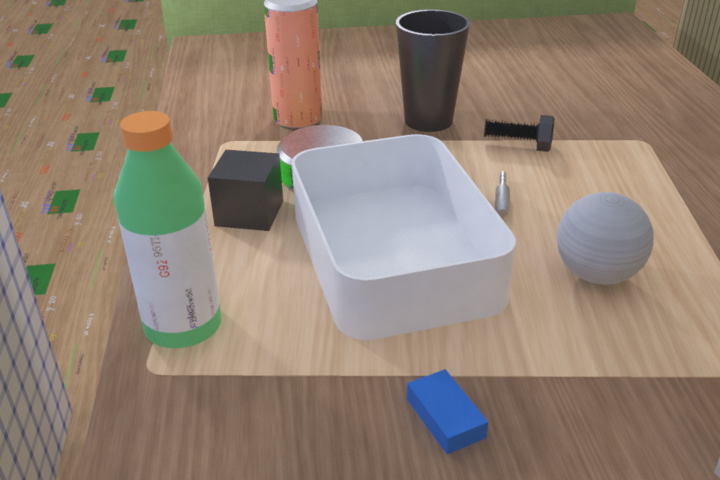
Order the spot at <379, 190> and the spot at <571, 238> by distance to the camera: which is closest?
The spot at <571, 238>.
How far are the bottle at <166, 235> and the bin at <399, 231> from each other in cm? No need to be exact.
23 cm.
What is the depth value of the bottle at <166, 235> in cm? No need to be exact.
50 cm.
Please determine how far apart the block at <447, 411> and the spot at <379, 190> are. Measure in cm. No need to be exact.
28 cm.
How far from the camera would you say the block at <447, 411> is in cm? No need to be exact.
49 cm.
